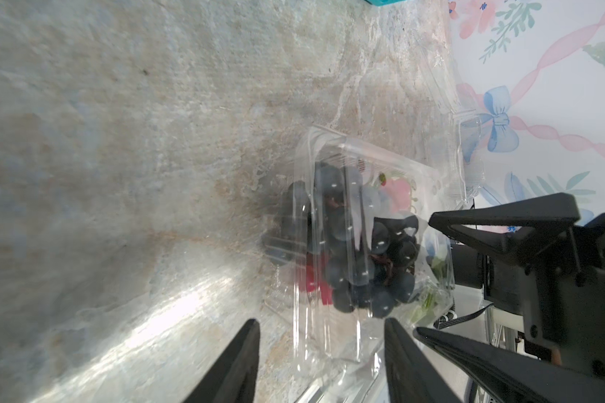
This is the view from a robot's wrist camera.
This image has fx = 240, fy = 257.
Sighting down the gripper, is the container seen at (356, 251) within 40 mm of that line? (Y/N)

Y

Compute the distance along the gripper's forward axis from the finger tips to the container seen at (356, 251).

41 mm

